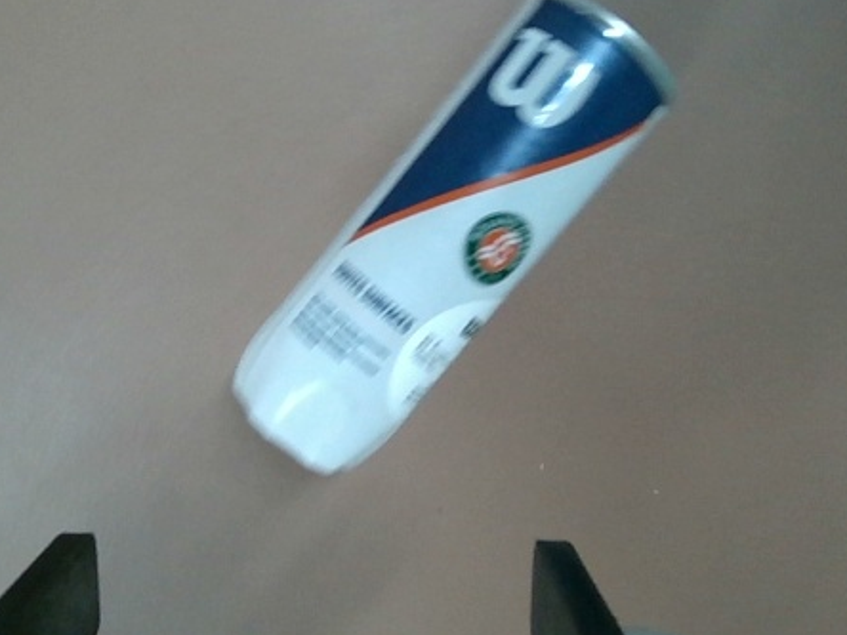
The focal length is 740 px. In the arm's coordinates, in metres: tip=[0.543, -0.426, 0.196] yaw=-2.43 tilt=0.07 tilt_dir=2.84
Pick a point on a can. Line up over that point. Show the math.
Can: pixel (571, 86)
Where the gripper would land: (324, 410)
Gap right in the picture ≈ 0.096 m
Gap up in the picture ≈ 0.123 m
Picture right, in the arm's axes = (cos(yaw), sin(yaw)) = (cos(-2.43), sin(-2.43)) = (-0.757, -0.653)
Picture up, in the arm's axes = (-sin(yaw), cos(yaw)) = (0.653, -0.757)
Move = gap right × picture right + gap up × picture up = 0.096 × (-0.757, -0.653) + 0.123 × (0.653, -0.757) = (0.008, -0.156) m
Target = tip + move = (0.543, -0.426) + (0.008, -0.156) = (0.551, -0.582) m
Length of the move = √(0.008² + (-0.156)²) = 0.156 m
Already lined up (within 0.02 m)? 0.156 ≥ 0.02, so no
